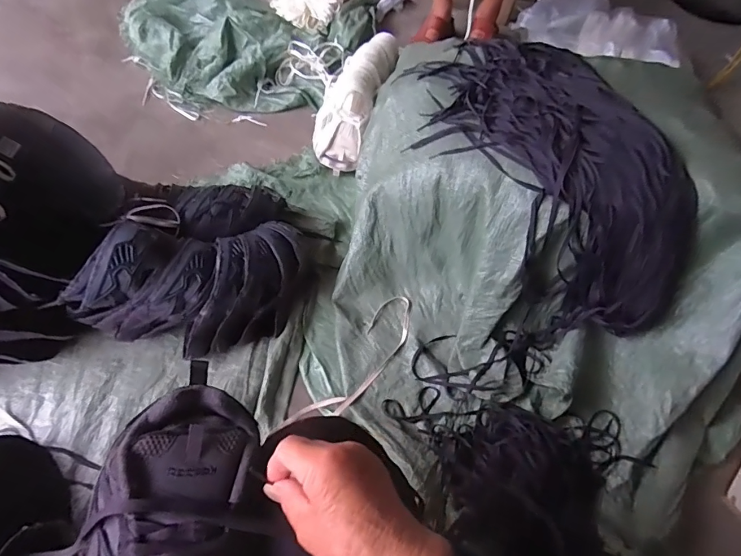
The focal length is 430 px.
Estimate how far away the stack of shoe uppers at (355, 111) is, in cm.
107.3
